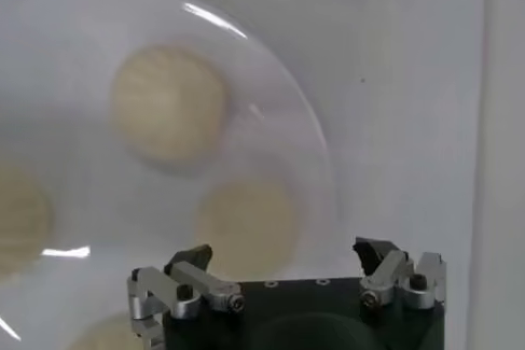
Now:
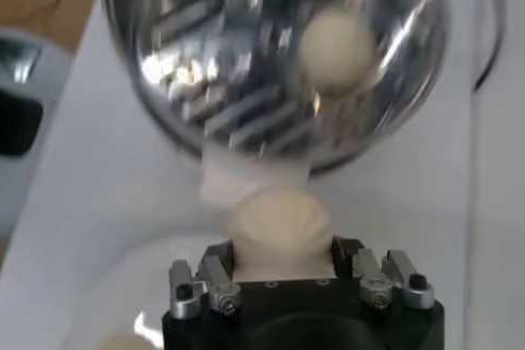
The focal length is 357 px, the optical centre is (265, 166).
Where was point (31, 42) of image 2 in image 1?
out of view
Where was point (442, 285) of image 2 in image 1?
[459, 106]
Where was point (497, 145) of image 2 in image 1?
out of view
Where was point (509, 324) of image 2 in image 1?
[524, 152]
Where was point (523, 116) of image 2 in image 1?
out of view
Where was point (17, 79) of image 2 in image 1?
out of view
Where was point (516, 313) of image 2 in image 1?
out of view
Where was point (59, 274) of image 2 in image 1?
out of view
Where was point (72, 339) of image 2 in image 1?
out of view
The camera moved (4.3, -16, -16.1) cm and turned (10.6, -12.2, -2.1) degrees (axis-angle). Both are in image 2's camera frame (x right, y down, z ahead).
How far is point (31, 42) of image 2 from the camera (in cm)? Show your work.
In image 1: out of view, so can't triangulate
Depth by eye ≈ 101.7 cm
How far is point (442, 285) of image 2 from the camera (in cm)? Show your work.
In image 1: (459, 106)
Lens distortion: small
With the camera's turn undone = (459, 106) rotated by (-10.6, 12.2, 2.1) degrees = (570, 178)
Disparity in x = 570 − 442 = 128 px
Pixels from centre = 570 − 265 = 305 px
Depth = (focal length × move right − pixels from centre × move ahead) / disparity = (357 × 4.3 − 305 × (-16.1)) / 128 = (1535.1 − (-4910.5)) / 128 = 6445.6 / 128 = 50.4 cm
